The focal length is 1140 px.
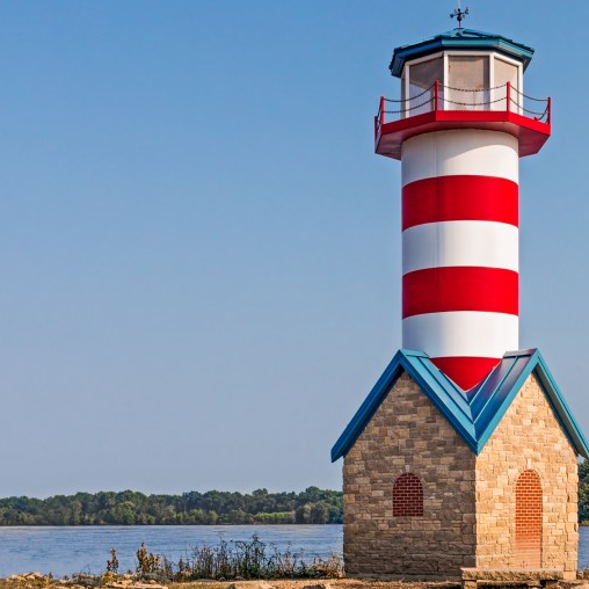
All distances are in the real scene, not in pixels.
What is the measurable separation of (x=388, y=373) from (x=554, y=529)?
15.2 ft

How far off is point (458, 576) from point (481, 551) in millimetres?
667

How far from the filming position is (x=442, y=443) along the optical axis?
2214cm

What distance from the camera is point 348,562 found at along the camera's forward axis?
76.5 ft

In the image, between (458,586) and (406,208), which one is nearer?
(458,586)

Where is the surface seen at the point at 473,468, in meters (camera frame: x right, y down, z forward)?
(3.43, 3.34, 21.61)

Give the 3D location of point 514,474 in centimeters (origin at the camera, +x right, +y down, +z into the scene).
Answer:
(435, 357, 2229)

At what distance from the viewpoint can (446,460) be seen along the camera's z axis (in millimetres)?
21998

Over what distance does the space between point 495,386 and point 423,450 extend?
1.94 metres

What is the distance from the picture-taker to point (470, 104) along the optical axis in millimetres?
24052

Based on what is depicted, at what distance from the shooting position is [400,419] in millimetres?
22928

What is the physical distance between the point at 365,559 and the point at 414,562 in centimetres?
122

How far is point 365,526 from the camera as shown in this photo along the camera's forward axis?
2305 cm

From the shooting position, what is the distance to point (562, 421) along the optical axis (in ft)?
77.1

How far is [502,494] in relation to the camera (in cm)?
2201

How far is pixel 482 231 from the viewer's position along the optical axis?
2349 centimetres

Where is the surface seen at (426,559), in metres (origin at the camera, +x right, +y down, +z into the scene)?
(2.58, 5.19, 22.03)

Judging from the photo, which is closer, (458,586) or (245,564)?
(458,586)

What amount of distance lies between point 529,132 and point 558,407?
584 centimetres

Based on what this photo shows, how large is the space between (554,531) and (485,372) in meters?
3.54
